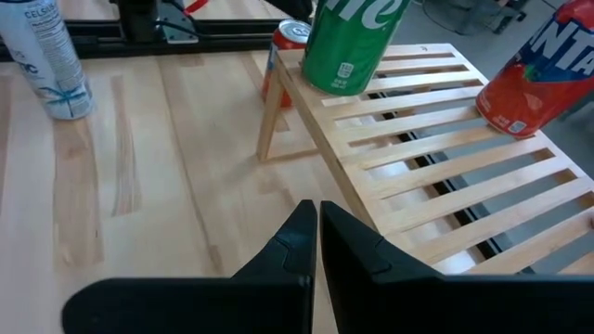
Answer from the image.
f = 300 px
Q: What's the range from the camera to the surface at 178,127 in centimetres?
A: 42.8
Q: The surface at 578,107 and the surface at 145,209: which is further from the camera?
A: surface at 578,107
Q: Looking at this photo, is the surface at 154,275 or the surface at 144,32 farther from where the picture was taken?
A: surface at 144,32
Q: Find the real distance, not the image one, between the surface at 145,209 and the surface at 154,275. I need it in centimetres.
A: 7.9
